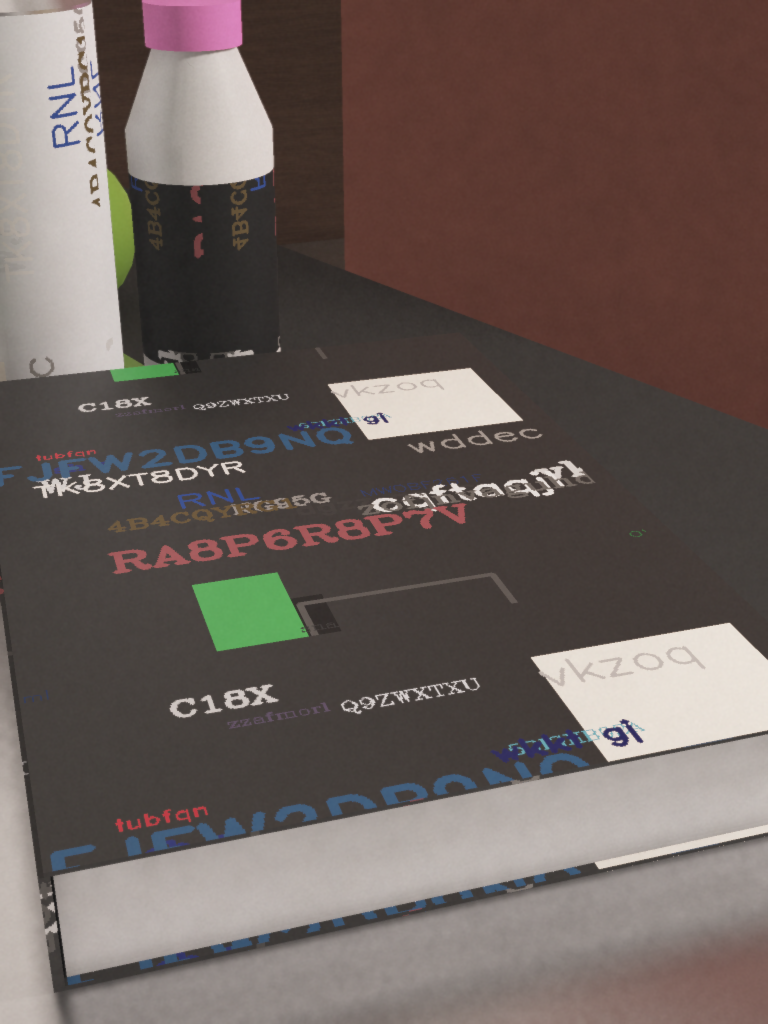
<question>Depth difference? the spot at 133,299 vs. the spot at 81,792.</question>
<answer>Approximately 33.9 cm</answer>
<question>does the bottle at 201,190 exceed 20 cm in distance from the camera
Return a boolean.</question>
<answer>True</answer>
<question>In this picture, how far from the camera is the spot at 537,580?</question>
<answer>Approximately 31.7 cm</answer>
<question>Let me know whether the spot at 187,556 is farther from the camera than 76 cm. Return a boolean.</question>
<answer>False</answer>
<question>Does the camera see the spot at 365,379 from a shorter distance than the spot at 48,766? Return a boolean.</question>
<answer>False</answer>
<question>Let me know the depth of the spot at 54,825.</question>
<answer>Approximately 24.1 cm</answer>
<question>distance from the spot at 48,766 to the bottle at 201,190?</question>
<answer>Approximately 23.4 cm</answer>
